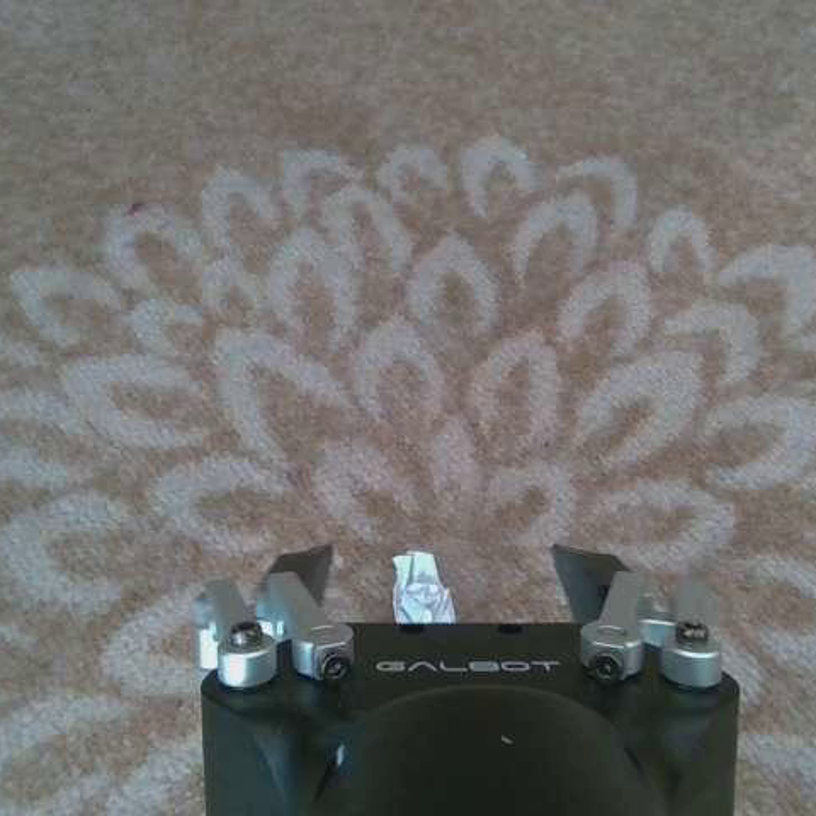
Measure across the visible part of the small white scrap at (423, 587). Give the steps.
Actual size ≈ 1.9 cm
Opposite edges: (392, 588), (445, 587)
Size in pixels = √((445 − 392)² + (588 − 587)²) = 53 px
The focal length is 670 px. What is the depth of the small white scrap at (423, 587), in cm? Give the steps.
Distance from the camera = focal length × actual size / size in pixels = 670 × 1.9 / 53 = 24.0 cm
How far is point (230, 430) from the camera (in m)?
0.259
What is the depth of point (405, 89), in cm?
35.8
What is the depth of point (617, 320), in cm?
29.2
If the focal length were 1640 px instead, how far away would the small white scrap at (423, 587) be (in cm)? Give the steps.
Distance from the camera = focal length × actual size / size in pixels = 1640 × 1.9 / 53 = 58.8 cm
